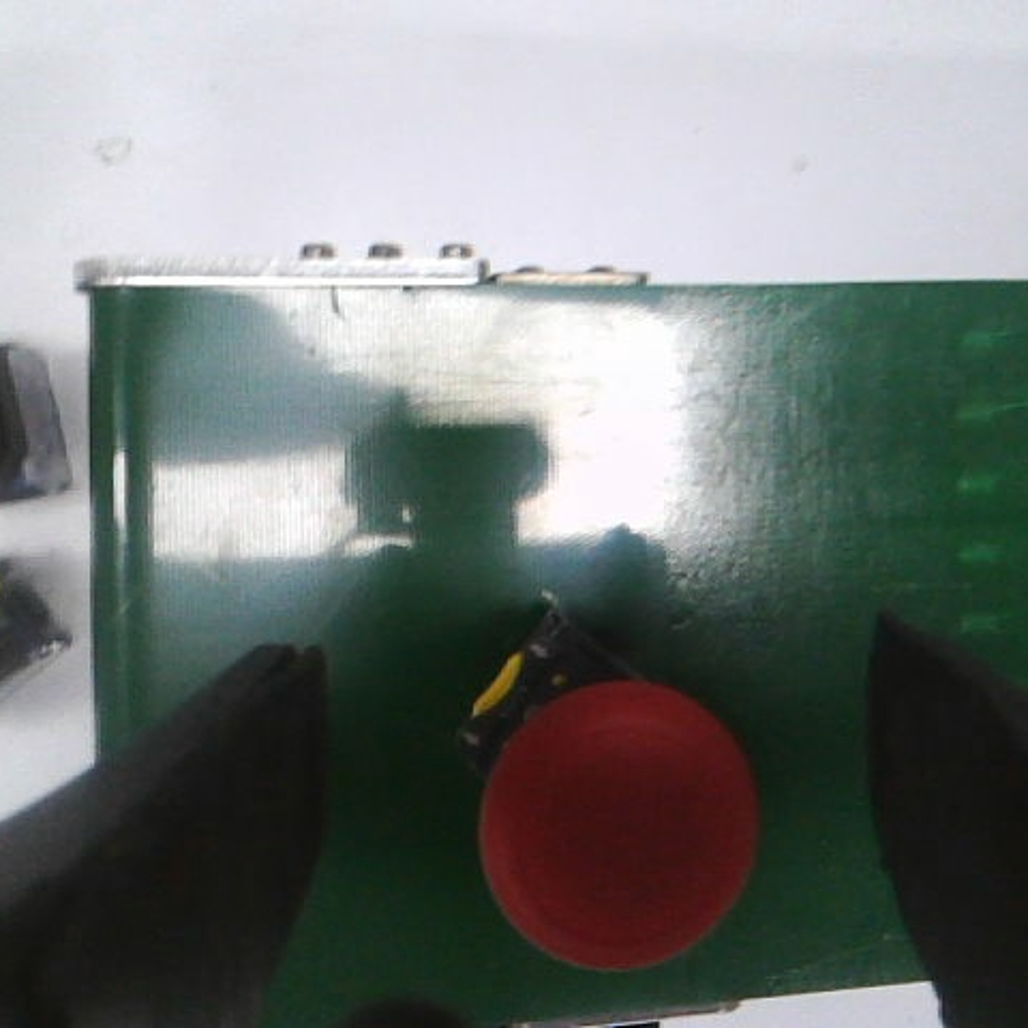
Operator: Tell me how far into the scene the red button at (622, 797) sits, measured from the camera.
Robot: 16 centimeters
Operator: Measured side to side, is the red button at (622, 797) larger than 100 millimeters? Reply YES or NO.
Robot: NO
